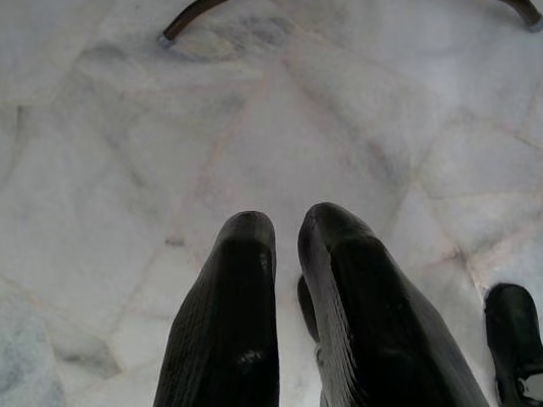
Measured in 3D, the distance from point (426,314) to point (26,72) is 91.9 centimetres.
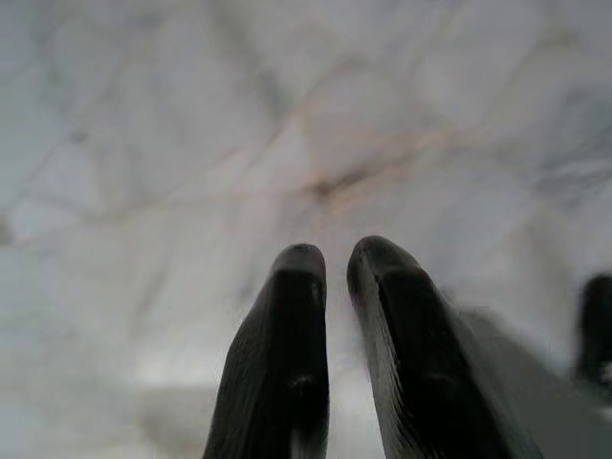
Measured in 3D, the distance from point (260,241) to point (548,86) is 60.9 centimetres.
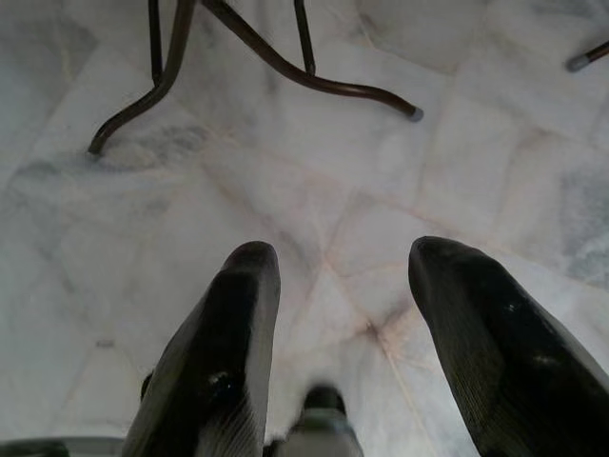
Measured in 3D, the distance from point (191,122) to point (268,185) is 21.7 centimetres.
